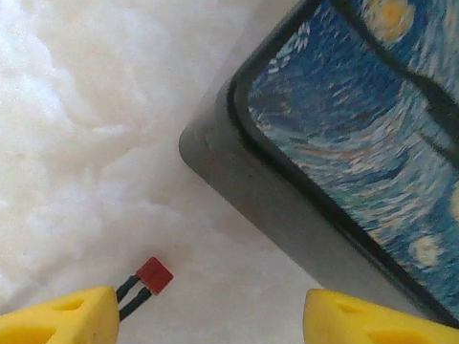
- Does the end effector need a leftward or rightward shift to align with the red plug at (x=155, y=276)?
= left
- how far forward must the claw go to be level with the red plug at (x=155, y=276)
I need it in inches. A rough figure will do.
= 2
